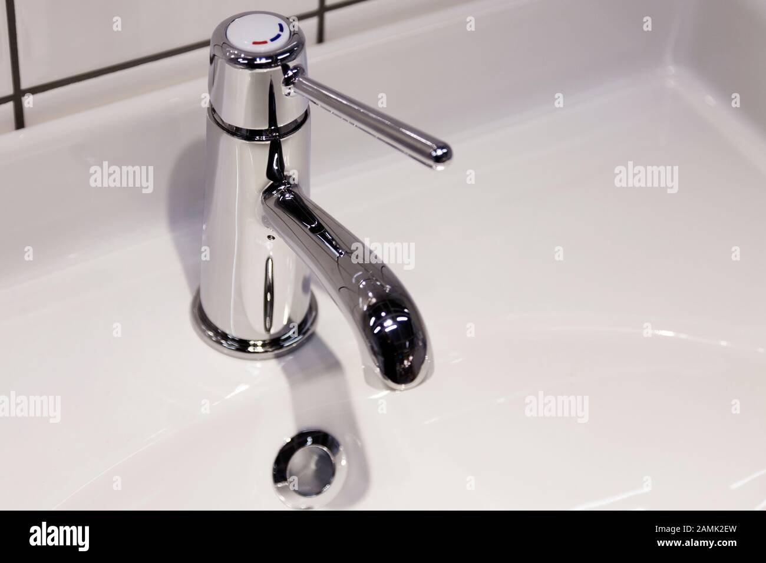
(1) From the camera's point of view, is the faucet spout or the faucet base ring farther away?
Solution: The faucet base ring
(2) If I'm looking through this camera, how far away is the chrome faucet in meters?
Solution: Approx. 0.566 metres
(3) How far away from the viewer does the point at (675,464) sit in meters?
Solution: Approx. 0.646 metres
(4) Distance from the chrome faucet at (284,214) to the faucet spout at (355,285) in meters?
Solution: Approx. 0.053 metres
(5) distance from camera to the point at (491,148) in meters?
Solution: Approx. 0.741 metres
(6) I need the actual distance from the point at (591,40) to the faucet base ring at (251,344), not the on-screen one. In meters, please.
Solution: Approx. 0.257 metres
